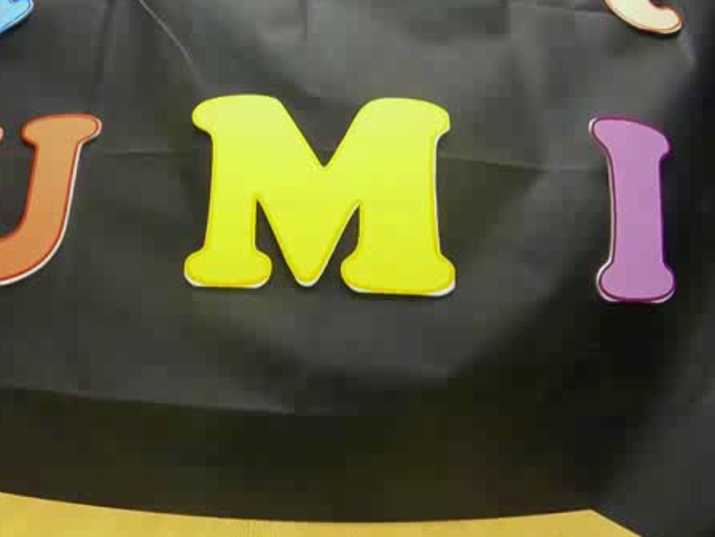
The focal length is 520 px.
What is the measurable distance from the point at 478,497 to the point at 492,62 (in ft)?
2.310

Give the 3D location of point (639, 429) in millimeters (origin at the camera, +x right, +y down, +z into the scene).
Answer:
(458, 250, 674)

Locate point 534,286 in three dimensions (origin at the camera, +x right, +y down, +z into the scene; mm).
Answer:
(236, 19, 648)

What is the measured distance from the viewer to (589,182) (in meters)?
0.661

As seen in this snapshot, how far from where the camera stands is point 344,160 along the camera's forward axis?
667 millimetres

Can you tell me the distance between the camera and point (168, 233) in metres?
0.621

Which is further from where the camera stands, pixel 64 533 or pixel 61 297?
pixel 61 297

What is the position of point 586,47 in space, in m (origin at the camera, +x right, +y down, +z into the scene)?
(0.403, -0.414, 0.710)

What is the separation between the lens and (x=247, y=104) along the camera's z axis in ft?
2.185

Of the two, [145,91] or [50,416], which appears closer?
[50,416]

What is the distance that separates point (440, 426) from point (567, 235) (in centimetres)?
33.2

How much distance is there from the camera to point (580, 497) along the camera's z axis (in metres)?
0.663

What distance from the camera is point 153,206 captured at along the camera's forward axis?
2.053 feet

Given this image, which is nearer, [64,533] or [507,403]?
[64,533]

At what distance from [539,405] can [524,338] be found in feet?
0.361

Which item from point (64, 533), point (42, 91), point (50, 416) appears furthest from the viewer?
point (42, 91)

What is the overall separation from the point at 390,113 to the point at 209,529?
65.9cm

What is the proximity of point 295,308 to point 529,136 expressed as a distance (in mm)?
432

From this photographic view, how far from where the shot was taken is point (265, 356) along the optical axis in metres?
0.604

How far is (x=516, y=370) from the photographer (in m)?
0.647

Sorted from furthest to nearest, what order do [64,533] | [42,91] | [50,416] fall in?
1. [42,91]
2. [50,416]
3. [64,533]

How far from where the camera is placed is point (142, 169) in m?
0.634

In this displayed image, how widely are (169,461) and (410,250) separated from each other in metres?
0.430
